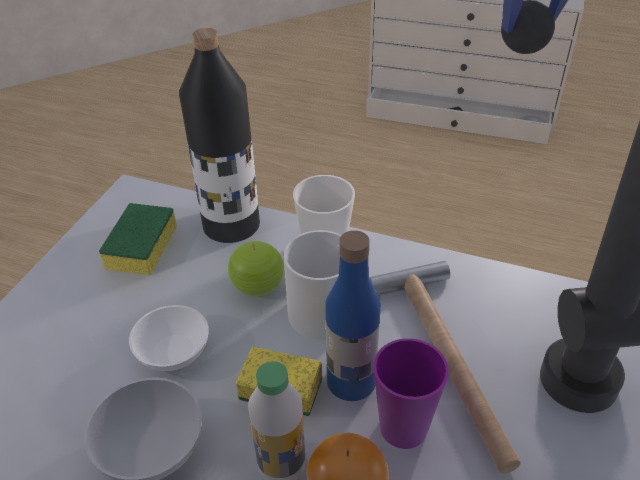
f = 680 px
**distance from camera to the bottle seen at (277, 424)? Measure in centimeters. Leave out the unit.**
65.5

**In terms of depth, which comes first from the camera: the spot at pixel (414, 340) or the spot at pixel (75, 311)?**
spot at pixel (414, 340)

**closer to camera: the mug seen at (308, 291) or the sponge seen at (138, 239)?**
mug

